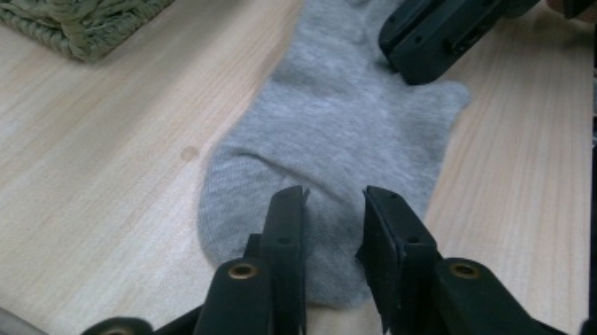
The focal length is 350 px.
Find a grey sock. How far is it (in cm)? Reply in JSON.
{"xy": [340, 132], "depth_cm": 12.1}
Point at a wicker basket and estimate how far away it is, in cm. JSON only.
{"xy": [81, 28], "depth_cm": 11.7}
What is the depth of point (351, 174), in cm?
10.8
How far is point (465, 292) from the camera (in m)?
0.062
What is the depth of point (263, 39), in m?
0.154
